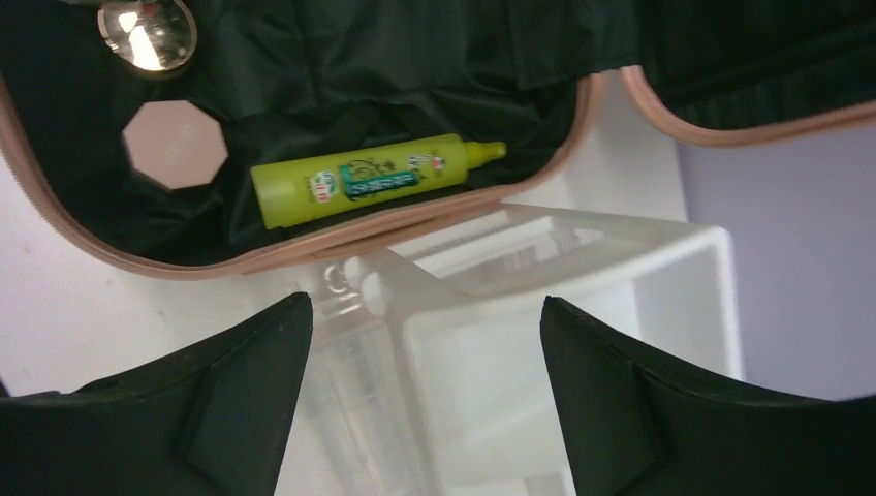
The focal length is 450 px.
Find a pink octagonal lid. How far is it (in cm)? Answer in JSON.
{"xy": [177, 145], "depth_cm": 32.7}
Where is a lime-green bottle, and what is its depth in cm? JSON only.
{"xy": [363, 181], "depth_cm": 34.4}
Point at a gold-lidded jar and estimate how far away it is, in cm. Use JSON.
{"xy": [150, 31], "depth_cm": 30.4}
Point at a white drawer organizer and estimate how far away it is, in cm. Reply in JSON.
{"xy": [620, 259], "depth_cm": 21.8}
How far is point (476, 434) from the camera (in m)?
0.257
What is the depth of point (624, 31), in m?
0.354
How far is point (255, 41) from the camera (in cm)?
35.3
